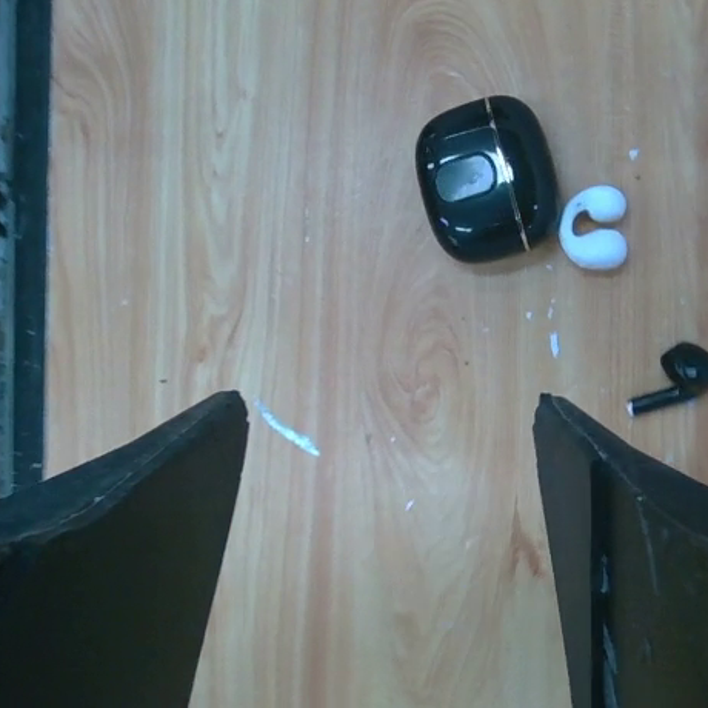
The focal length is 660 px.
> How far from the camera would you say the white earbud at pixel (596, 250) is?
217 mm
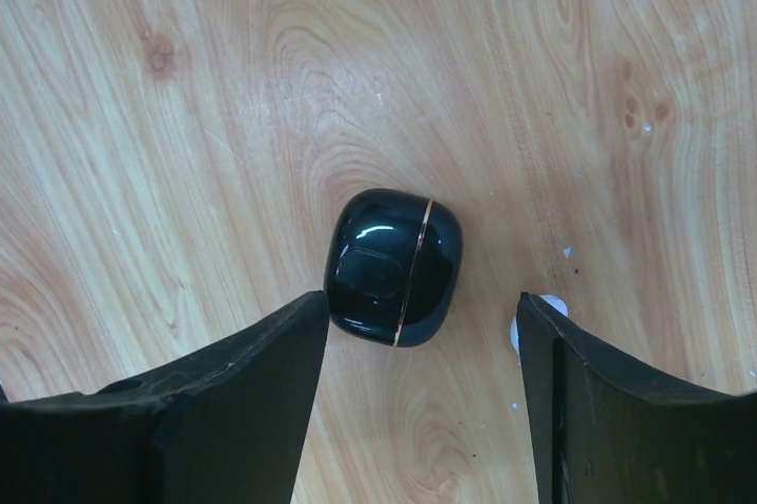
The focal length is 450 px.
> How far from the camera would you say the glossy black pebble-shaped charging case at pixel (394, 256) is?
148 mm
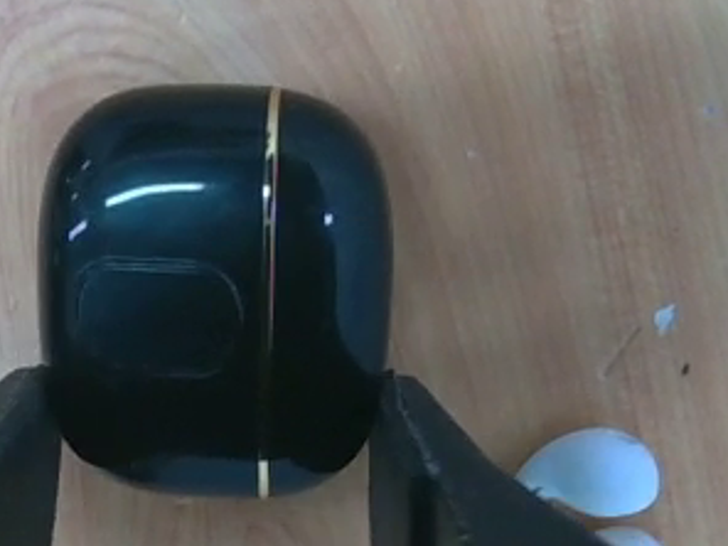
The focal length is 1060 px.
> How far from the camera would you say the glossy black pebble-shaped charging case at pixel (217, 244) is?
125 mm
